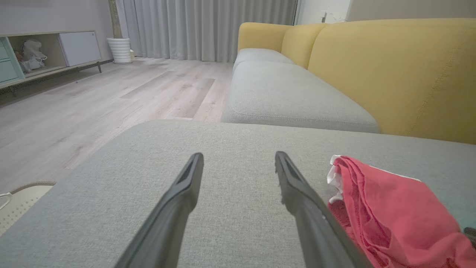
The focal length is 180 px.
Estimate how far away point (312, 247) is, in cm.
6.2
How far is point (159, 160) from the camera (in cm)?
31.2
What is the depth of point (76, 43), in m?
1.86
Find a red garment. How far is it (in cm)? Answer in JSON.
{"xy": [394, 218], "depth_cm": 16.9}
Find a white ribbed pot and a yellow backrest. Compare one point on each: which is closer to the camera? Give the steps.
White ribbed pot: pixel (119, 44), depth ≈ 273.4 cm
Yellow backrest: pixel (399, 62), depth ≈ 61.6 cm
Compare the depths: 61.6 < 273.4
Closer: yellow backrest
